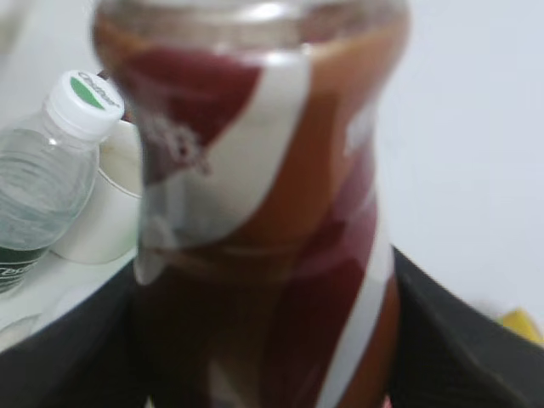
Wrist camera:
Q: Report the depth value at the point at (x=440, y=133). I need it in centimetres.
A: 33.2 cm
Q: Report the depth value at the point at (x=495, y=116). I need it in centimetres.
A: 31.9 cm
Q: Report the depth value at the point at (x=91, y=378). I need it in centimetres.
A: 7.0 cm
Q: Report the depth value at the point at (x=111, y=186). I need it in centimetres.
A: 31.0 cm
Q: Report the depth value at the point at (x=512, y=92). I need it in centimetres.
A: 31.9 cm
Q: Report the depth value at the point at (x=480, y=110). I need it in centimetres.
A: 32.3 cm
